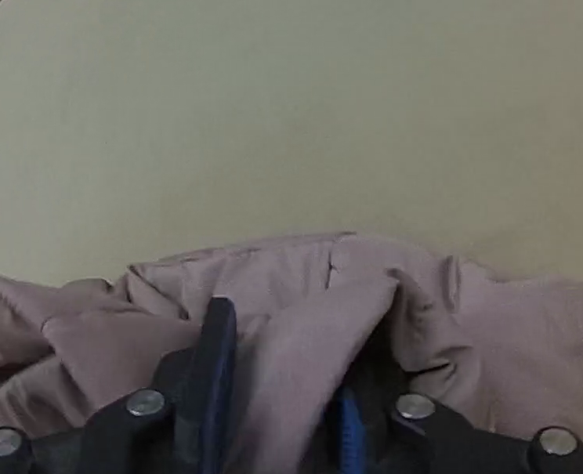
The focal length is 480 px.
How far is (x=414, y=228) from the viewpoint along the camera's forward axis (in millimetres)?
221

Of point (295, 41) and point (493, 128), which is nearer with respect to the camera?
point (493, 128)

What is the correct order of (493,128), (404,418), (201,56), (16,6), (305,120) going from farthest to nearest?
(16,6) → (201,56) → (305,120) → (493,128) → (404,418)

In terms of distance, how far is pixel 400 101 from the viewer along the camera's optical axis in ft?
0.83

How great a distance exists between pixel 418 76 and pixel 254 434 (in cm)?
22.0

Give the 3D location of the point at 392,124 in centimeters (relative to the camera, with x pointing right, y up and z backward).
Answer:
(5.4, 6.0, -24.9)

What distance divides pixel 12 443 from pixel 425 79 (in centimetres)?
25.1

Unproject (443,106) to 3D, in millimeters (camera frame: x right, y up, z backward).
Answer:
(79, 66, -236)

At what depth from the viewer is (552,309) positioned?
6.21 inches

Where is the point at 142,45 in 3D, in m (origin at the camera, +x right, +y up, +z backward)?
(-0.153, 0.195, -0.449)

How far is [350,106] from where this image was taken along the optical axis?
271mm

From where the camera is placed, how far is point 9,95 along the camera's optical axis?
646 millimetres

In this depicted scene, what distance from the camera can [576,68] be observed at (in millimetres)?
199

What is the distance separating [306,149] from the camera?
27.6 centimetres

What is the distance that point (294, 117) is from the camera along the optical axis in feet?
0.96

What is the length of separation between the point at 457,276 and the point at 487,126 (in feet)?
0.28

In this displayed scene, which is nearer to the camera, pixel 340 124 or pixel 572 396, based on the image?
pixel 572 396

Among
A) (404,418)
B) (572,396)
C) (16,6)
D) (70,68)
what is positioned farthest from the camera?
(16,6)

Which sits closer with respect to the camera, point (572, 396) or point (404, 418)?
point (404, 418)

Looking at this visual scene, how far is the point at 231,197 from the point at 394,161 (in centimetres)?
10.6

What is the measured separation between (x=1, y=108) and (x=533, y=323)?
2.523 feet

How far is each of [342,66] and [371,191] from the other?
0.10 m

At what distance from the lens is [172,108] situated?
369 millimetres
